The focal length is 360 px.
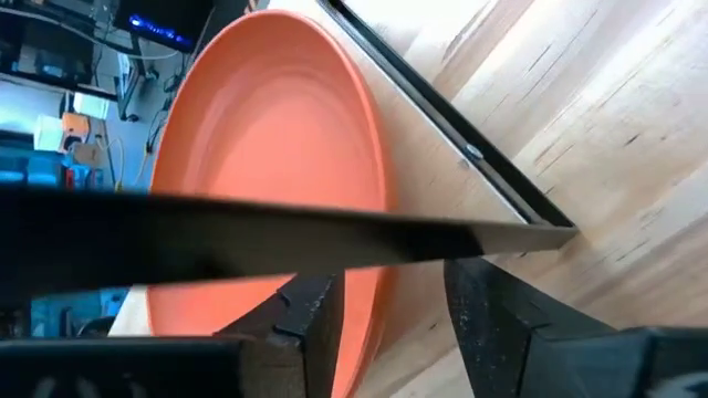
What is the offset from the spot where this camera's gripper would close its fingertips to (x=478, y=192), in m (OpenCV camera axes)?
(0.044, -0.021, 0.058)

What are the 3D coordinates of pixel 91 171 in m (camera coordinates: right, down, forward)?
(-2.918, -0.295, 3.832)

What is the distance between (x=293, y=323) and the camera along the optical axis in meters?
0.061

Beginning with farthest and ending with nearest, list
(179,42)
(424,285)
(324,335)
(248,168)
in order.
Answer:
(179,42)
(248,168)
(424,285)
(324,335)

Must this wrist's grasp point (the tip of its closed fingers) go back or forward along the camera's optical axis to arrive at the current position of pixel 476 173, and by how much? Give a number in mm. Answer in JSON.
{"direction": "forward", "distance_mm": 60}

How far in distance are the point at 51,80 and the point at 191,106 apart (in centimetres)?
393.1

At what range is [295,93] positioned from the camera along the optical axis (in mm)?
208

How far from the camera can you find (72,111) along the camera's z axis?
151.24 inches

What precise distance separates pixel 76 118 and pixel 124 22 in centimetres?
220.1

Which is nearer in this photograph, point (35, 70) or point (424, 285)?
point (424, 285)

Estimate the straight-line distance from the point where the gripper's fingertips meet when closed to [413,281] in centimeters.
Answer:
8.4

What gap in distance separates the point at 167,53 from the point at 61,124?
1.982m

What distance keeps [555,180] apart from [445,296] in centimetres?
7.4

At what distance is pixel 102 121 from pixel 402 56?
485.4 cm

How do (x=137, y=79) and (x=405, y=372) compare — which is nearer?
(x=405, y=372)

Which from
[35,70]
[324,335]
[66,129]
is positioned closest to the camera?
[324,335]

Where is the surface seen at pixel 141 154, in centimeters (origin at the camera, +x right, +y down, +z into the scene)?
(-192.2, -39.2, 310.3)

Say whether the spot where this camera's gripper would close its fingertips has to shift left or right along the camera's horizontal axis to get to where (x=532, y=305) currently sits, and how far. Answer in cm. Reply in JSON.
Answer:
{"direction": "right", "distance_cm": 2.2}

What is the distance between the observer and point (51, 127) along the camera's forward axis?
3.789 meters

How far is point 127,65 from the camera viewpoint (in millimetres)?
3376

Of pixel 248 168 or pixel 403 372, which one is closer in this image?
pixel 403 372

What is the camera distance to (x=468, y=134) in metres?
0.173

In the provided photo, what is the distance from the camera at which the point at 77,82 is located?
324.7cm

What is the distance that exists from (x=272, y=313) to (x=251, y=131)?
0.616 feet

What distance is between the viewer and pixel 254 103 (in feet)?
0.743

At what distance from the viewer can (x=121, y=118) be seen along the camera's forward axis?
357.8 cm

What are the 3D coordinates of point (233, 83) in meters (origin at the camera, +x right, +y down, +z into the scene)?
(-0.081, -0.073, 0.226)
